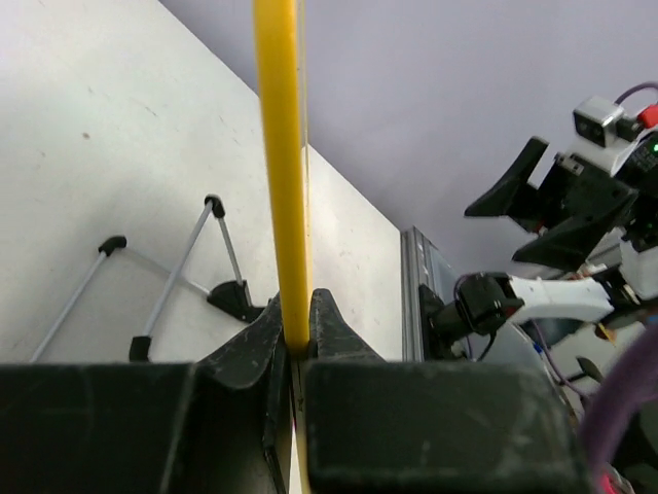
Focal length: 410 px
Of the spot at pixel x=335, y=182 and the spot at pixel x=287, y=431, which has the smaller depth?
Answer:
The spot at pixel x=287, y=431 is closer to the camera.
distance from camera to the spot at pixel x=564, y=452 (centimetres)?
Answer:
Maybe 2.9 cm.
If I drew a straight line from the spot at pixel x=160, y=247 to the spot at pixel x=564, y=452, how long would it be (centimetres)?
Answer:
The distance is about 39.8 cm.
How far is the spot at pixel x=287, y=431 away from the spot at pixel x=335, y=182 (centimetres)?
Answer:
roughly 68.7 cm
Distance from camera: which is greater, the spot at pixel x=233, y=343 or the spot at pixel x=160, y=247?
Answer:
The spot at pixel x=160, y=247 is more distant.
Which is the more distant of the spot at pixel x=241, y=50 and the spot at pixel x=608, y=185?
Answer:
The spot at pixel x=241, y=50, I'd say.
Distance from the spot at pixel x=233, y=343 to the spot at pixel x=608, y=185 (centimetres)?
Answer:
Best guess: 44.0 cm.
